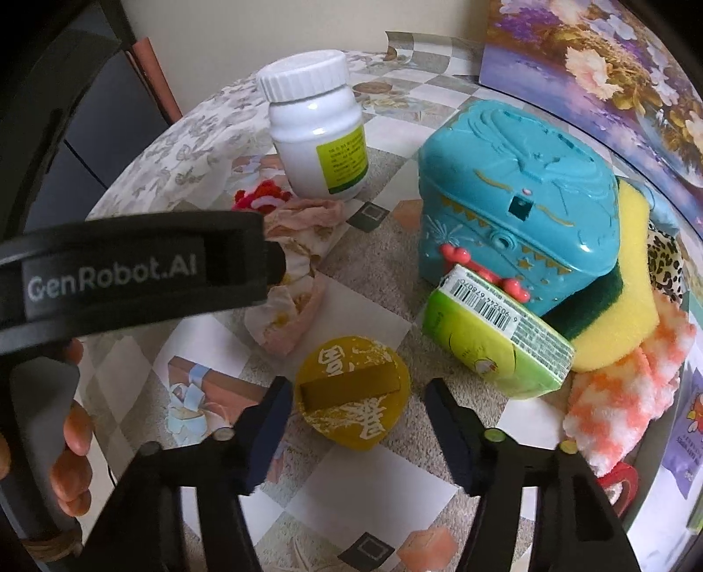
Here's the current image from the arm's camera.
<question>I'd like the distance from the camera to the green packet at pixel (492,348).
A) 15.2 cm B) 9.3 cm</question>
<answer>B</answer>
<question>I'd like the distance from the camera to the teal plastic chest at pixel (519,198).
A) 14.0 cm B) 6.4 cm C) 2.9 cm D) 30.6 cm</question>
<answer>B</answer>
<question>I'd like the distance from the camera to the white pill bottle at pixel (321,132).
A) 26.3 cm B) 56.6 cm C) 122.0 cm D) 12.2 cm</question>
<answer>D</answer>
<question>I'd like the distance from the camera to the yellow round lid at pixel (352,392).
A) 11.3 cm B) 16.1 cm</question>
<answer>A</answer>
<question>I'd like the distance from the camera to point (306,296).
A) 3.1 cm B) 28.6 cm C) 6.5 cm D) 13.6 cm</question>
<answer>D</answer>
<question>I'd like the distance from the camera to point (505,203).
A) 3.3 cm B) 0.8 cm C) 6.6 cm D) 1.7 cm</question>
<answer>C</answer>
